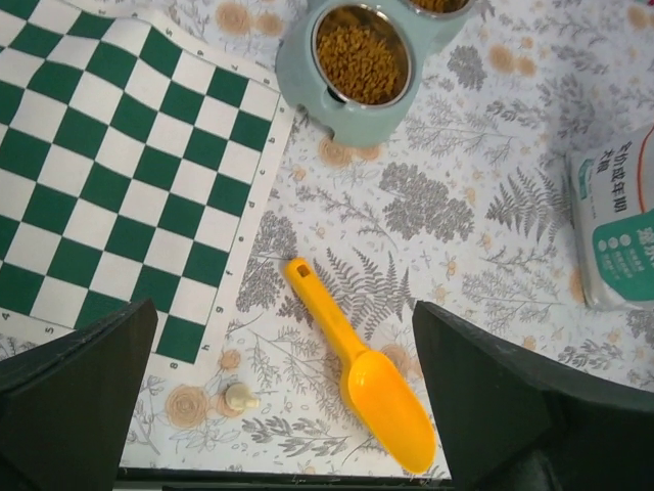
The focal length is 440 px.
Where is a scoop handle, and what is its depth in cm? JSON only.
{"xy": [304, 280], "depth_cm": 42.7}
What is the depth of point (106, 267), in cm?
40.1
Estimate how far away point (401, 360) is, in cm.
47.2
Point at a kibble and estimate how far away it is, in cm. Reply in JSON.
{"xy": [361, 69], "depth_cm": 47.1}
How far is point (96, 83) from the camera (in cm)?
40.3
